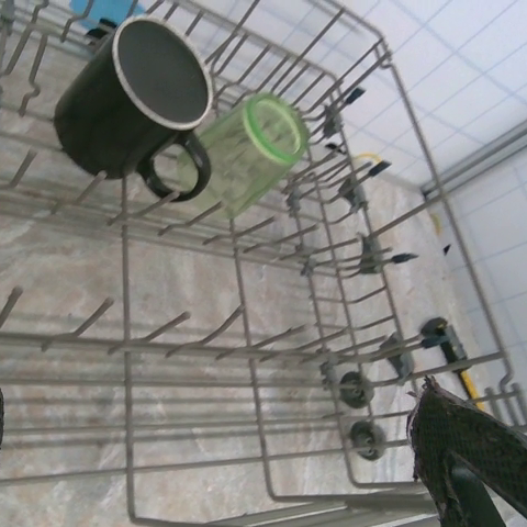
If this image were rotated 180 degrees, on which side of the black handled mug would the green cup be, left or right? Left
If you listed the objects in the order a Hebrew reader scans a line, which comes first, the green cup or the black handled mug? The green cup
